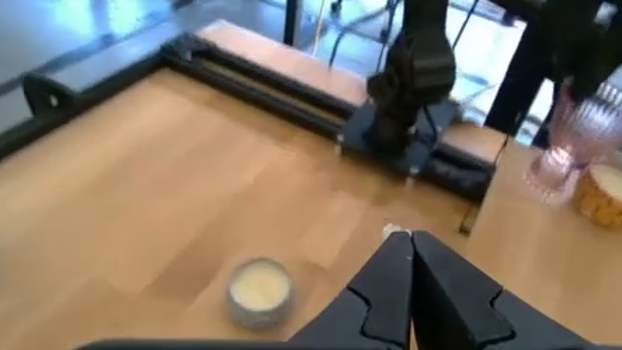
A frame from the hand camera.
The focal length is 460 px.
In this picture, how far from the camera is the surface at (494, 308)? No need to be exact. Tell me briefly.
Depth: 6cm.

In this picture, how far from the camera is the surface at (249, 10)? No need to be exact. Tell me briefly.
Depth: 269cm.

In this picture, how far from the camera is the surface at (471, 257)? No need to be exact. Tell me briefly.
Depth: 33cm.

